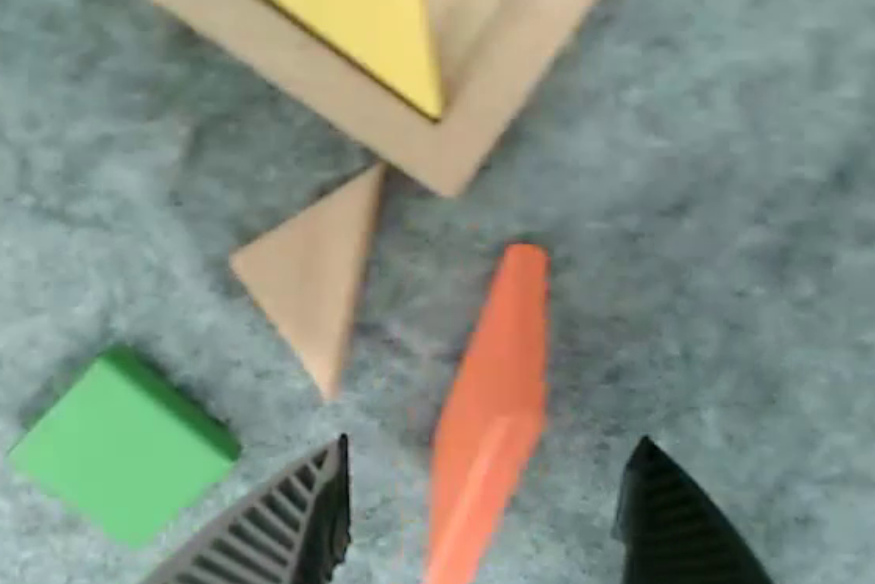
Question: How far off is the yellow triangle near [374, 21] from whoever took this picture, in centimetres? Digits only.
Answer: 11.0

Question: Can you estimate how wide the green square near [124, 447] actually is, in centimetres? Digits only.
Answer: 3.5

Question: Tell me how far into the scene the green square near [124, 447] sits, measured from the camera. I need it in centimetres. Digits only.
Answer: 15.2

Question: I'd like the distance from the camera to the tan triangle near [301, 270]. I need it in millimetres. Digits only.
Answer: 132

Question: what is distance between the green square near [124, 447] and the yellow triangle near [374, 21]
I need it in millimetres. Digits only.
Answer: 100

